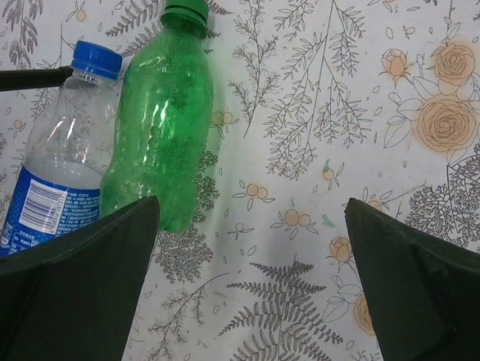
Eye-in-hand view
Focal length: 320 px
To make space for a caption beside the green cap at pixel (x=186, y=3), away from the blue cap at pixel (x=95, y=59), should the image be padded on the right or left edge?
Right.
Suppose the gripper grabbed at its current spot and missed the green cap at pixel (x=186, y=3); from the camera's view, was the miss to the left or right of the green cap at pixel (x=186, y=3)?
Right.
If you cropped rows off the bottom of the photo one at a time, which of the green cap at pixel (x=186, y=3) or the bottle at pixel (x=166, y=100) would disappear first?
The bottle.
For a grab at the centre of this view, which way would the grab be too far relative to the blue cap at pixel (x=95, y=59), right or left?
Right.
